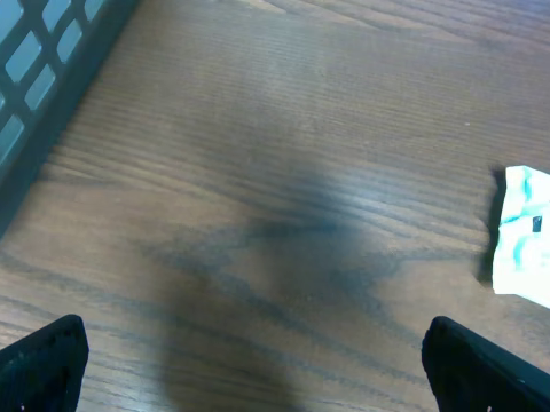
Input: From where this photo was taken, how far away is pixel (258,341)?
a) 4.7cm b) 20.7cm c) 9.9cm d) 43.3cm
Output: b
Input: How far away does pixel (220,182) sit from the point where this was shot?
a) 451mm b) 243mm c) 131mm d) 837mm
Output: b
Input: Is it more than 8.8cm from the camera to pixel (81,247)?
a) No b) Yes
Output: b
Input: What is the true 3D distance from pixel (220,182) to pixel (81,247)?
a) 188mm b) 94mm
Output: b
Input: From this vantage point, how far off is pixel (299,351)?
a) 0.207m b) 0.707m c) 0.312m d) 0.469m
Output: a
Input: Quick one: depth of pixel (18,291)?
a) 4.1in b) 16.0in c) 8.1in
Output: c
